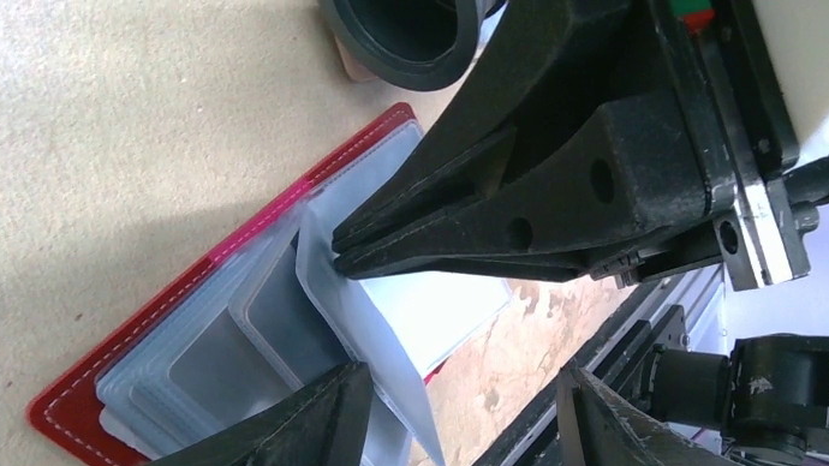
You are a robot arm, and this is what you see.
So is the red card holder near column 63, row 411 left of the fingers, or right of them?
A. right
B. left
B. left
